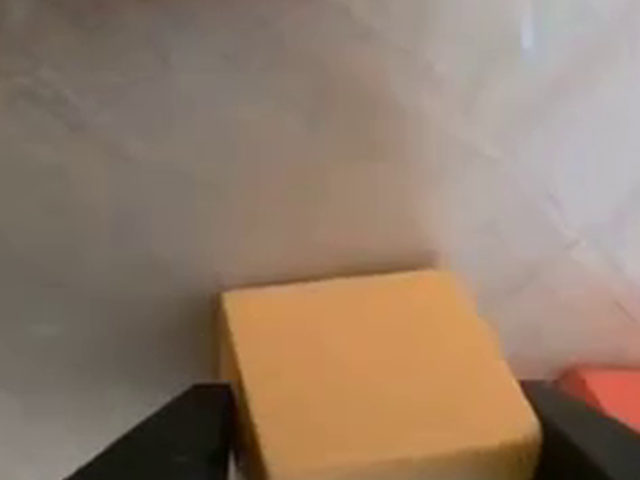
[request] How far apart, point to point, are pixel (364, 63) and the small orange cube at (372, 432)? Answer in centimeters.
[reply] The distance is about 4.1 centimetres.
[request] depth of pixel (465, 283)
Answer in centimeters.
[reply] 12.5 centimetres or so.
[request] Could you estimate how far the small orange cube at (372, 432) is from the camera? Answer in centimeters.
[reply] Close to 9.2 centimetres.
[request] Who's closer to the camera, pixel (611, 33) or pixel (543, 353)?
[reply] The nearer one is pixel (611, 33).
